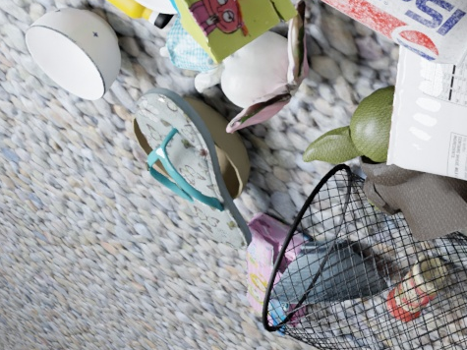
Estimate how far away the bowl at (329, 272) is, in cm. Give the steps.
Opposite edges: (273, 288), (385, 277)
True span ≈ 13.2 cm
Apparent span = √((385 - 273)² + (288 - 277)²) = 113 px
Focal length ≈ 900 px
Depth = focal length × true span / apparent span = 900 × 13.2 / 113 = 105.1 cm
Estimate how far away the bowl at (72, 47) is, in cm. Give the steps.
Opposite edges: (42, 15), (111, 84)
True span ≈ 11.1 cm
Apparent span = √((111 - 42)² + (84 - 15)²) = 98 px
Depth = focal length × true span / apparent span = 900 × 11.1 / 98 = 101.9 cm
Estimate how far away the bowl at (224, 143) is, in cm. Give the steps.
Opposite edges: (134, 121), (249, 179)
True span ≈ 14.8 cm
Apparent span = √((249 - 134)² + (179 - 121)²) = 129 px
Depth = focal length × true span / apparent span = 900 × 14.8 / 129 = 103.3 cm
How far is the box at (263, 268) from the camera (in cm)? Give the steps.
Opposite edges: (302, 234), (254, 311)
True span ≈ 12.1 cm
Apparent span = √((302 - 254)² + (311 - 234)²) = 91 px
Depth = focal length × true span / apparent span = 900 × 12.1 / 91 = 119.7 cm
